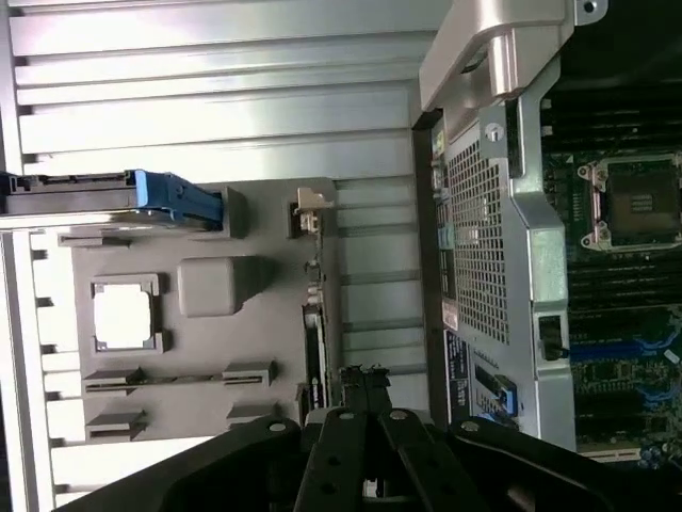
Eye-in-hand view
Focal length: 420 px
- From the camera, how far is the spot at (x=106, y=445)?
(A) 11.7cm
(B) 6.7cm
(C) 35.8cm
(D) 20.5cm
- C
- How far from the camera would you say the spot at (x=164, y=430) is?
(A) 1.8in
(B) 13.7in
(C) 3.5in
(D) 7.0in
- B
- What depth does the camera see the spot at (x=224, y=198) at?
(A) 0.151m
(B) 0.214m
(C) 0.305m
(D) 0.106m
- C
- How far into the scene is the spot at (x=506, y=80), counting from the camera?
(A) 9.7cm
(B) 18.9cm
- B
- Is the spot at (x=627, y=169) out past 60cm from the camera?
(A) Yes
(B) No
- B
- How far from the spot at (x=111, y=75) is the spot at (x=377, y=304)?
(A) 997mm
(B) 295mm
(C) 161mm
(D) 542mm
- B
